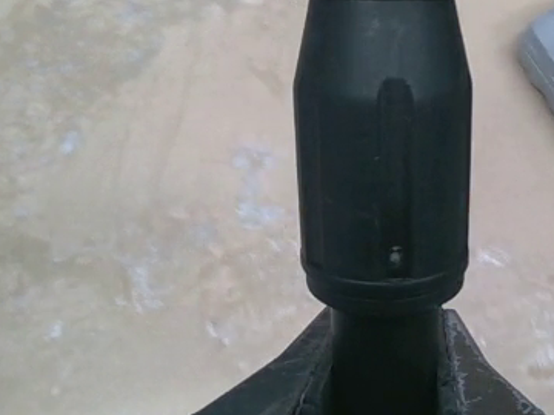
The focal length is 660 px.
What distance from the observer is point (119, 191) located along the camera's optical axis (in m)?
0.45

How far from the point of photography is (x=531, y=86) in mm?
471

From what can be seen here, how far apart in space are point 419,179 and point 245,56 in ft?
1.29

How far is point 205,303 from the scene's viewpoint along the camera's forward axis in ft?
1.40

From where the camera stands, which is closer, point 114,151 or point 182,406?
point 182,406

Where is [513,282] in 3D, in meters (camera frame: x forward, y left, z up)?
(0.427, -0.159, -0.051)

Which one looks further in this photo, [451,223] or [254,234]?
[254,234]

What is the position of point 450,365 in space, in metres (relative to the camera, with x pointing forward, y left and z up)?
(0.101, -0.027, -0.025)

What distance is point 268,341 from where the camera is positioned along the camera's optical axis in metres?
0.42

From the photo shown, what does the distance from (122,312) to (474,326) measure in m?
0.22

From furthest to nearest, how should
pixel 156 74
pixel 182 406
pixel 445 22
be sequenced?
pixel 156 74 → pixel 182 406 → pixel 445 22

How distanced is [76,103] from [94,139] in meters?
0.03

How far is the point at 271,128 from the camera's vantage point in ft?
1.51

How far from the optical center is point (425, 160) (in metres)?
0.10

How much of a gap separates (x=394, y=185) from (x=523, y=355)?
0.36m

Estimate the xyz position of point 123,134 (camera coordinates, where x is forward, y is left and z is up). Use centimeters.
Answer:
(45.8, 9.4, 4.7)

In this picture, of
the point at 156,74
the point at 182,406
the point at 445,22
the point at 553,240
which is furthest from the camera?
the point at 156,74

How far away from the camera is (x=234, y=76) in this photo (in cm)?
47.0

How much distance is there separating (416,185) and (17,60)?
42.7 cm

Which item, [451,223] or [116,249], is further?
[116,249]

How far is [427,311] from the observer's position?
0.10m

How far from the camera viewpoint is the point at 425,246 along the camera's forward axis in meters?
0.10

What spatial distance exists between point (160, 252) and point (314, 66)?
348 mm
